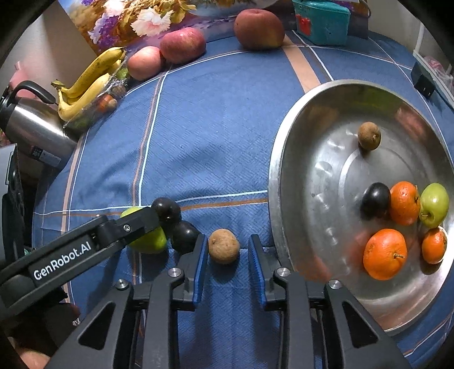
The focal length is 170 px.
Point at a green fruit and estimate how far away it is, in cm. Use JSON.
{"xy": [153, 242], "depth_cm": 13.4}
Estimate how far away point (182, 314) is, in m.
0.13
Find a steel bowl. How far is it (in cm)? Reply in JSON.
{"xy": [320, 176], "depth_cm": 13.2}
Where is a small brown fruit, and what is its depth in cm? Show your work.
Position in the image: (223, 242)
Opposite edges: (224, 229), (224, 264)
Apparent size = 264 - 229 = 35 px
Real size ≈ 2.6 cm
Depth = focal length × real size / apparent size = 170 × 2.6 / 35 = 12.6 cm
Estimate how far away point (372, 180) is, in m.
0.12
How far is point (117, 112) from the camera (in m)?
0.25
